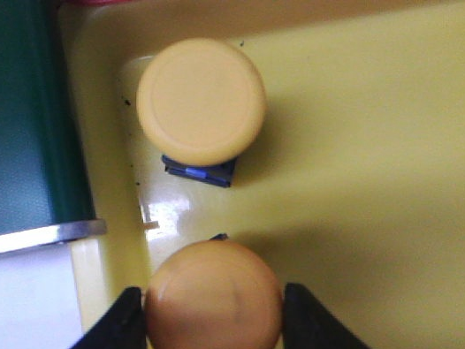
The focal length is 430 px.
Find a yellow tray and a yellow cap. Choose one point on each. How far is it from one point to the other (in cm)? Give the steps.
Yellow tray: at (363, 193), depth ≈ 20.6 cm
Yellow cap: at (201, 92), depth ≈ 13.2 cm
Offset across the image ≈ 8.0 cm
Depth offset = 20.6 − 13.2 = 7.4 cm
Distance = √(offset across the image² + depth offset²) = √(8.0² + 7.4²) = 10.9 cm
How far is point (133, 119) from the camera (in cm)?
20.9
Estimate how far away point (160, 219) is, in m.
0.21
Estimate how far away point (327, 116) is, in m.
0.21
